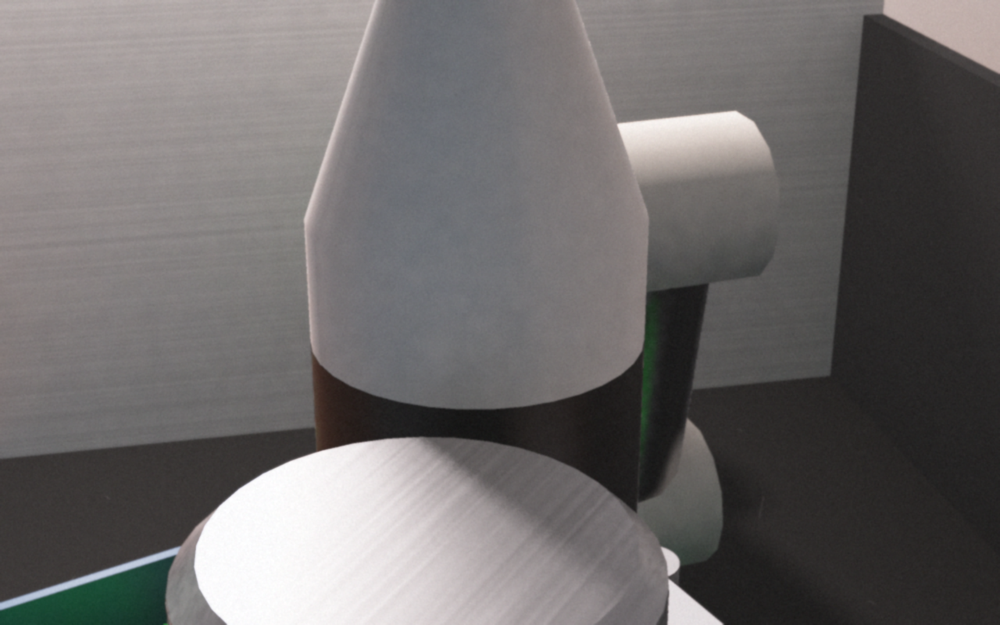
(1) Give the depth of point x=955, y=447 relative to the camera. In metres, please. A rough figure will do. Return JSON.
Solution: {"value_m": 1.38}
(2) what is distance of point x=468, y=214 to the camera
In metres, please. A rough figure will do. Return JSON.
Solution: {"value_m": 0.25}
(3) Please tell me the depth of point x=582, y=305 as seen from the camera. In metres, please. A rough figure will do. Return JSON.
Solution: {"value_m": 0.26}
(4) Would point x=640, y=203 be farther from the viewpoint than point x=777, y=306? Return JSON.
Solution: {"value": false}
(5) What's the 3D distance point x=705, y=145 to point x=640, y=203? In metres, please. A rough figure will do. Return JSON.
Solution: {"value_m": 0.64}
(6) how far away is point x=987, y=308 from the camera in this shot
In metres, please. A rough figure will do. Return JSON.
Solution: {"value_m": 1.31}
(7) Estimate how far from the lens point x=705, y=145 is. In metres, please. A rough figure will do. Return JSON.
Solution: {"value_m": 0.89}
